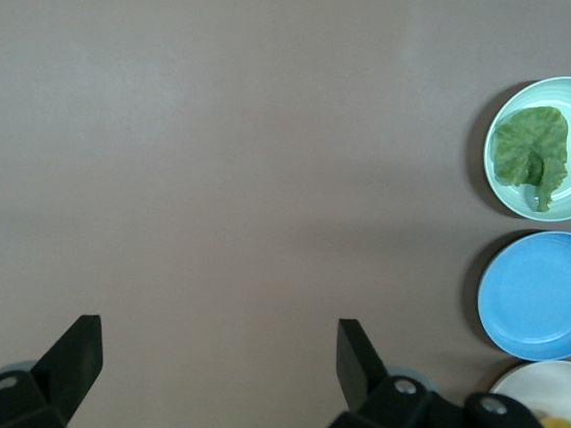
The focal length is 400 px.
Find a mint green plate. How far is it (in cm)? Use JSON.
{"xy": [550, 91], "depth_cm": 54.6}
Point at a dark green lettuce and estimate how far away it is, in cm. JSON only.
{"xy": [530, 140], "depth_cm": 55.5}
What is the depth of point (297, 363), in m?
0.618
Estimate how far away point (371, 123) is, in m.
0.568
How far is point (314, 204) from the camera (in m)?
0.584
